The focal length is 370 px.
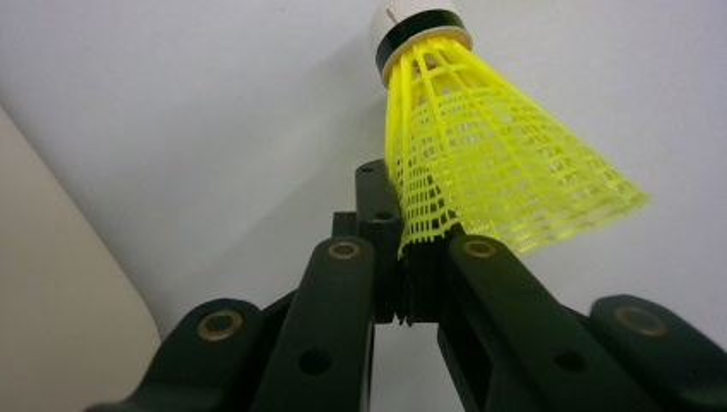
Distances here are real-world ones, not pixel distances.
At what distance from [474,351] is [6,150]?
15.9cm

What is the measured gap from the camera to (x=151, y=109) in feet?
0.447

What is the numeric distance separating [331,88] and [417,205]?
2.78 inches

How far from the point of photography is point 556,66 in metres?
0.145

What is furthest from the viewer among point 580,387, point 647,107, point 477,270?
point 647,107

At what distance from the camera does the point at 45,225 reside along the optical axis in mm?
123

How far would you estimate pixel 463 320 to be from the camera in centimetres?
7.8

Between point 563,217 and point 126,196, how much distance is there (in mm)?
139

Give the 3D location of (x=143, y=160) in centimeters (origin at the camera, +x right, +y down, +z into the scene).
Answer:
(-8.0, -1.7, 13.4)

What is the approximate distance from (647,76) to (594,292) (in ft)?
0.291

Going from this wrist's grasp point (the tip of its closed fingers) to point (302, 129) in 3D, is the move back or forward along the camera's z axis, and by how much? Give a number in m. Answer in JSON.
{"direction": "forward", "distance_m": 0.030}

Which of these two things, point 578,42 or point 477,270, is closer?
point 477,270

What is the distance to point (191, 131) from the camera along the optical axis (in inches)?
5.35

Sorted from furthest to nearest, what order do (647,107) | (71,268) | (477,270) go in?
1. (647,107)
2. (71,268)
3. (477,270)

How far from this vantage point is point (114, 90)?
0.136 m

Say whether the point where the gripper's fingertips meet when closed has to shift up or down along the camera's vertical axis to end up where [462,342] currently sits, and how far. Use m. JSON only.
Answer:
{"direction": "down", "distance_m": 0.033}

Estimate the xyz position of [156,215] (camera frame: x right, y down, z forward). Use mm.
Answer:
(-73, 3, 131)

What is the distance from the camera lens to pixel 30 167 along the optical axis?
12.6cm

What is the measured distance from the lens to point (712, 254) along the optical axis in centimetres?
13.9

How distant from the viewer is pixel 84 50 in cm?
13.8

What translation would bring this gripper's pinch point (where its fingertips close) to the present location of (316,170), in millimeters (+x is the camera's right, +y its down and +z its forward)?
(-22, -8, 28)

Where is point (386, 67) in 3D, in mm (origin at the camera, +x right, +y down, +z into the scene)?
(7, -41, 109)

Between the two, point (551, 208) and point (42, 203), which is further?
point (42, 203)

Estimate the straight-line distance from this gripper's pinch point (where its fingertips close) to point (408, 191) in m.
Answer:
0.015

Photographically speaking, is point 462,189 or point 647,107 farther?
point 647,107

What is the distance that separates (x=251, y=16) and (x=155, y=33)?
0.037 metres
